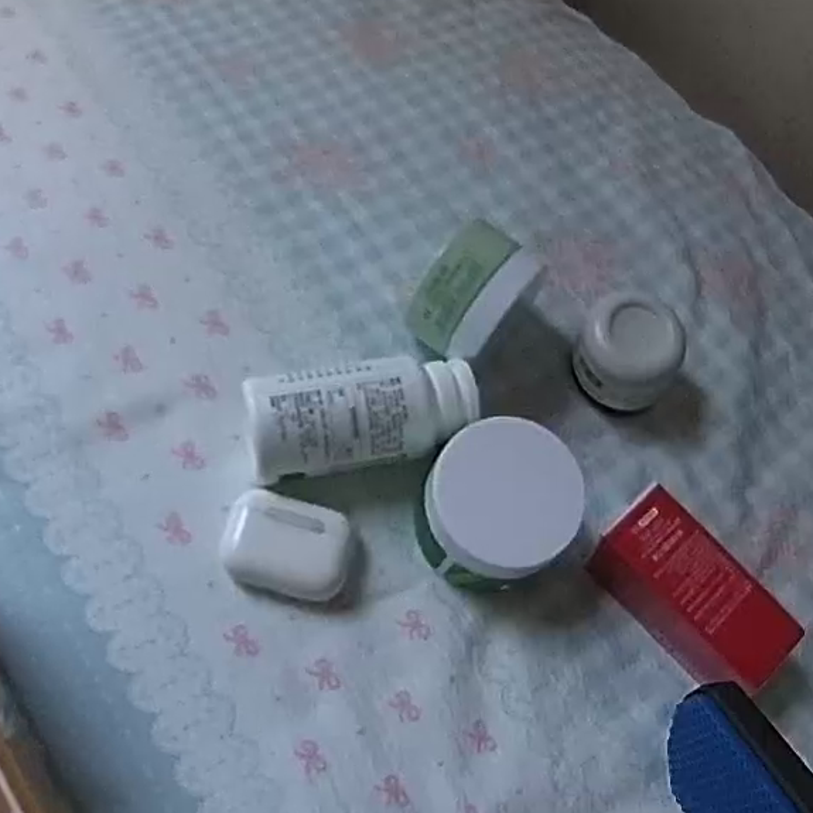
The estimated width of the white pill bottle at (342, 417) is 5 cm.
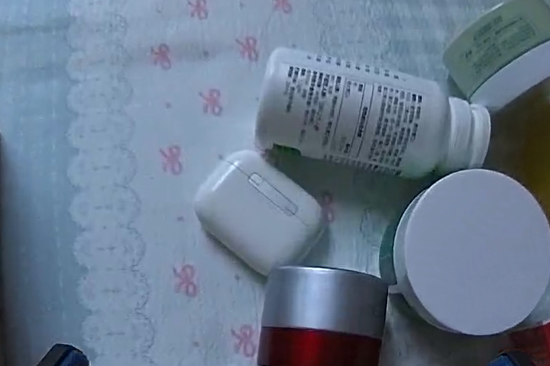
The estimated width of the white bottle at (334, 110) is 4 cm.
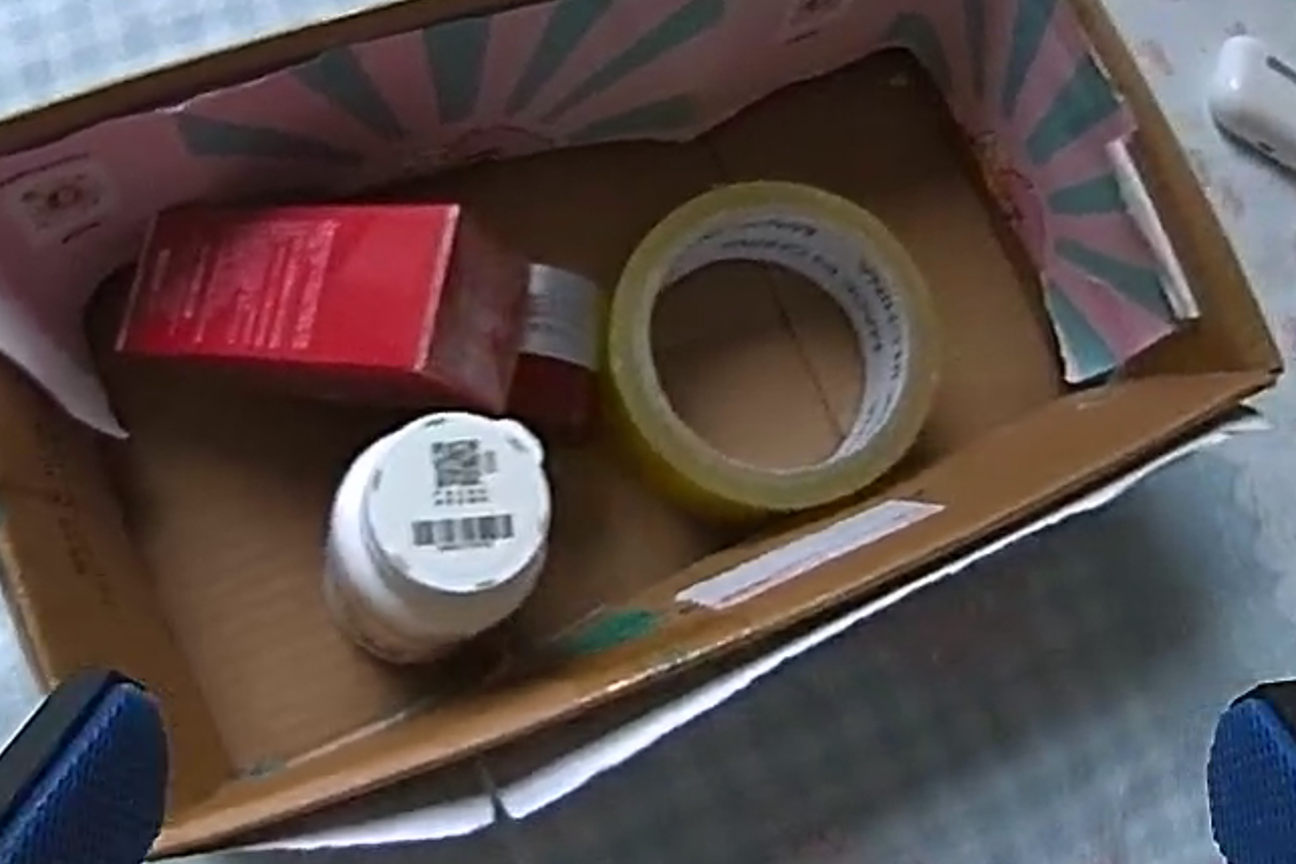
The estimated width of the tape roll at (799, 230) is 10 cm.
